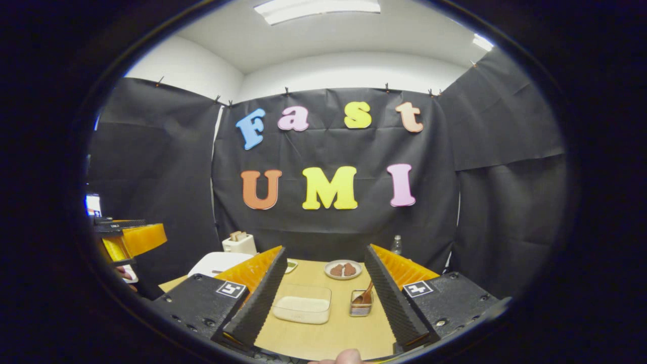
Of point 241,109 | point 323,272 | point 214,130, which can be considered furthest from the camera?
point 241,109

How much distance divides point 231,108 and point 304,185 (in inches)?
42.23

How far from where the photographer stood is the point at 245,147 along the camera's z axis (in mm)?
1096

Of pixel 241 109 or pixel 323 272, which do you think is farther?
pixel 241 109

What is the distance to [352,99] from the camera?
3.625ft

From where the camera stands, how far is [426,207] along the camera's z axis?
91.6cm

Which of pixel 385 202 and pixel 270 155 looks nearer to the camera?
pixel 385 202

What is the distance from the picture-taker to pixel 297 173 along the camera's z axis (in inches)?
42.07

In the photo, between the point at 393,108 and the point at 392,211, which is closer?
the point at 392,211

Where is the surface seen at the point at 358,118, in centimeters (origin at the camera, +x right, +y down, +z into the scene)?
(25.0, -55.9, 108.0)

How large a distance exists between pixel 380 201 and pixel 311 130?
0.731 m

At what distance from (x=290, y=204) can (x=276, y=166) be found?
316 mm

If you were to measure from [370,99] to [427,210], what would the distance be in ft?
3.393

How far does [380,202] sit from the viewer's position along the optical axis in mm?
979

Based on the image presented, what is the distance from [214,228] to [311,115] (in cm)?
121.4

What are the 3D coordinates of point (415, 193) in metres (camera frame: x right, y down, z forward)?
(0.599, 0.059, 0.947)

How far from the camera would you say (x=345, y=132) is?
1.078 meters

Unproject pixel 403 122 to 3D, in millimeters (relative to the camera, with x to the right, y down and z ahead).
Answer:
(581, -531, 1018)

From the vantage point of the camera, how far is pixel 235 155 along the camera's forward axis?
110.8cm

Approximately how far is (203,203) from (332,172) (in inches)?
37.39

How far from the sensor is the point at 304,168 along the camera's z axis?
1.072 meters

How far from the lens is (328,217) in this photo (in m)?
1.012

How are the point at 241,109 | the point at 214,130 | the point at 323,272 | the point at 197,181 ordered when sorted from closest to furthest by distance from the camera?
the point at 323,272, the point at 197,181, the point at 214,130, the point at 241,109
